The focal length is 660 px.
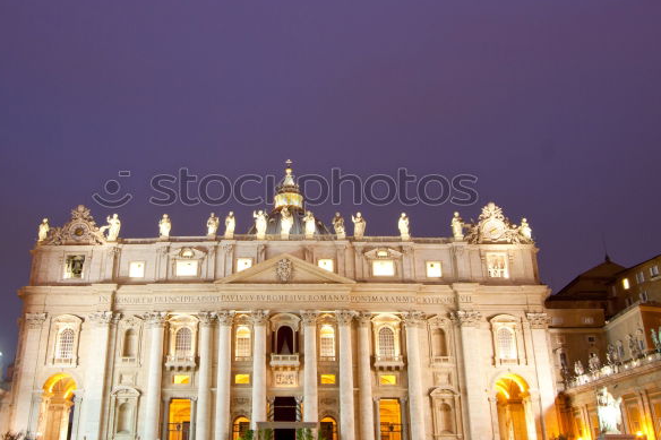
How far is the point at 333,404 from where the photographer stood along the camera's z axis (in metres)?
61.9

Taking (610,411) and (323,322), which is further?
(323,322)

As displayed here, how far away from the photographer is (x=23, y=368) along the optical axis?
60765mm

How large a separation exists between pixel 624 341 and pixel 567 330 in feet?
26.2

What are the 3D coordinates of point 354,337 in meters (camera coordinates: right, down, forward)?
(2.19, 11.21, 63.83)

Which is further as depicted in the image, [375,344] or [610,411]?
[375,344]

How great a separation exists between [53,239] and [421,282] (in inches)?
1486

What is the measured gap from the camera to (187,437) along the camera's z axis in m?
61.0

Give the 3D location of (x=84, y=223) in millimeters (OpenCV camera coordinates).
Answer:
(-25657, 397, 67196)

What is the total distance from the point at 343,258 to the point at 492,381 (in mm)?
18180

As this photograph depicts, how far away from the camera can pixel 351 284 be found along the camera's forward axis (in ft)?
210

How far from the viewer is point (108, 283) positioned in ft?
208

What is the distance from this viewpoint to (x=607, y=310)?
74.0m

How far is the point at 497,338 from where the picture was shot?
216 feet

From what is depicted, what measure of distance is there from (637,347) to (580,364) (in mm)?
7936

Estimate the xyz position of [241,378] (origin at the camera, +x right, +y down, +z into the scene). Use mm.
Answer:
(-8433, 14862, 62206)

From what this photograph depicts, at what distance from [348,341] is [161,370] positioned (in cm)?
1763

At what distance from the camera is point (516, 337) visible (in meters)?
65.7

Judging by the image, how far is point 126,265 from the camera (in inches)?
2597

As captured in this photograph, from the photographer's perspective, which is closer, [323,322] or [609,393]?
[609,393]

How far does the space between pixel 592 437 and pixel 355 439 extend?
64.9ft
